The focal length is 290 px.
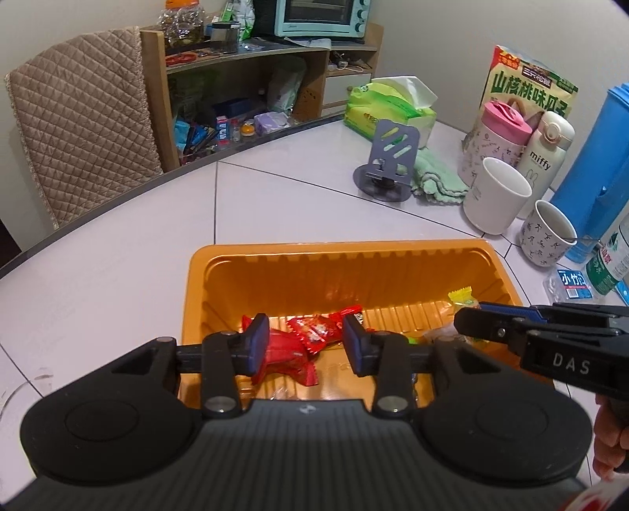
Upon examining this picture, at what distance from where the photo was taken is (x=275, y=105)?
3.579 ft

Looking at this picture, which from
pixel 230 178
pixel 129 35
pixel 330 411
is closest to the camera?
pixel 330 411

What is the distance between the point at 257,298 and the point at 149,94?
802 millimetres

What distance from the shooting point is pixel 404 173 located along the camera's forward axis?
356 millimetres

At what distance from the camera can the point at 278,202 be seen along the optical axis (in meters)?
0.360

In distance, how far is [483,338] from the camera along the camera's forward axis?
156 millimetres

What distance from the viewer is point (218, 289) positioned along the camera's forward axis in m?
0.216

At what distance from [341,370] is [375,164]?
0.256 meters

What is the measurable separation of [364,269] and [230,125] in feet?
2.963

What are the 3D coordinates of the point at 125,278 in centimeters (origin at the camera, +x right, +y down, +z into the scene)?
(-19.0, 3.1, 26.3)

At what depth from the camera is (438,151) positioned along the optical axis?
508mm

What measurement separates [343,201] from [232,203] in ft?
0.460

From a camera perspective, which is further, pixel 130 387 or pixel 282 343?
pixel 282 343

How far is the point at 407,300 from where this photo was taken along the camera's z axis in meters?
0.275

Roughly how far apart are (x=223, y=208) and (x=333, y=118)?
32.9cm

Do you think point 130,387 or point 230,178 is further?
point 230,178

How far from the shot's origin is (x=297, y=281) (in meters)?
0.236

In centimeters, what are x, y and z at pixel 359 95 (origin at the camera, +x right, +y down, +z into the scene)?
(9.2, -27.3, 46.8)

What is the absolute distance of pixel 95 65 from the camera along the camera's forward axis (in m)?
0.536

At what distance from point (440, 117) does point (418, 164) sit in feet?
2.796

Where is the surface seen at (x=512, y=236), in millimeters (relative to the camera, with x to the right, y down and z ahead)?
(316, -18, 372)

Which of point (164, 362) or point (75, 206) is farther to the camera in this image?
point (75, 206)

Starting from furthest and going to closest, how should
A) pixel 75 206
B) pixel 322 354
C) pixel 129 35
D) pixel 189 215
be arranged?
pixel 75 206
pixel 129 35
pixel 189 215
pixel 322 354
